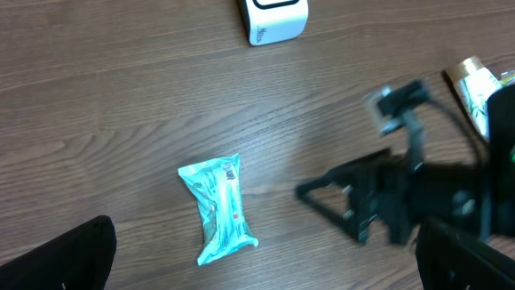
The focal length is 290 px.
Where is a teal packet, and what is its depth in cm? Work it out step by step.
Position in the image: (209, 177)
Opposite edges: (207, 161), (228, 254)
Size in the image = sqrt((228 - 207)^2 + (254 - 161)^2) = 95 px
Physical size: about 12.2 cm
Depth = focal length * physical size / size in the image = 290 * 12.2 / 95 = 37.2 cm
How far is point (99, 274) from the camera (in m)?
0.087
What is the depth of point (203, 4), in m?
0.458
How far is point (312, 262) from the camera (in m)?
0.404
